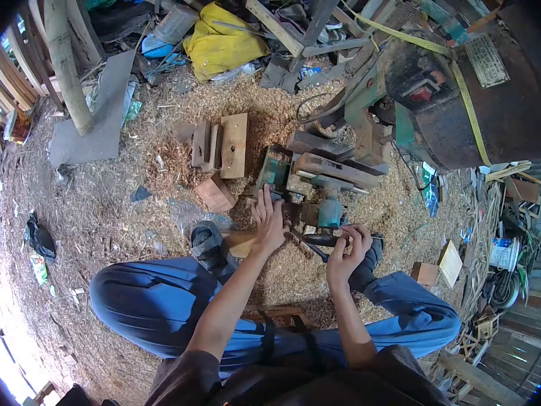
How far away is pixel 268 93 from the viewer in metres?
0.664

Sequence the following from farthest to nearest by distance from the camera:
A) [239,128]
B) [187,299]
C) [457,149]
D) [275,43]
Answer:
[275,43] > [239,128] > [187,299] > [457,149]

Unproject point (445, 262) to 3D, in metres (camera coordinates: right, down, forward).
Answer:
(0.993, 0.330, 0.834)

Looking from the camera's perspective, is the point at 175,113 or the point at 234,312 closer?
the point at 234,312

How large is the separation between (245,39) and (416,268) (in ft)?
4.029

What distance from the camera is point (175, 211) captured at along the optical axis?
0.645 meters

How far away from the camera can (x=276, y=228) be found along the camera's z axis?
1.720 feet

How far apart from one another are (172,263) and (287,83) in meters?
0.692

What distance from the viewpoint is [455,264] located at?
0.872 meters

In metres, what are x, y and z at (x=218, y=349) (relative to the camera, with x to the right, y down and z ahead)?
(-0.086, 0.240, 0.274)

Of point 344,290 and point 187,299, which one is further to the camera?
point 344,290

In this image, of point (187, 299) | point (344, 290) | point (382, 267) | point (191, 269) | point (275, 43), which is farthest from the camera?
point (382, 267)

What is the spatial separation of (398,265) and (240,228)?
73.3cm

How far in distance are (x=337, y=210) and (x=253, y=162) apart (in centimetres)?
29.0

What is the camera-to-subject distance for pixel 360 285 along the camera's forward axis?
65.0cm

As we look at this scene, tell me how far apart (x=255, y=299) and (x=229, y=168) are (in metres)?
0.472

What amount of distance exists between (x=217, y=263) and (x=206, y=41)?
2.630ft

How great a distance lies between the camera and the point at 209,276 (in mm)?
565

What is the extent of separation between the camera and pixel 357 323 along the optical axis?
357mm

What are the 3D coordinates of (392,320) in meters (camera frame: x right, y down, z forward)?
(0.334, 0.317, 0.429)

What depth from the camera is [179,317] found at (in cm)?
31.2

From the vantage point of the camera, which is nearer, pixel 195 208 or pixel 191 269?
pixel 191 269

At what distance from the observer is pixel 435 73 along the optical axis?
9.1 cm
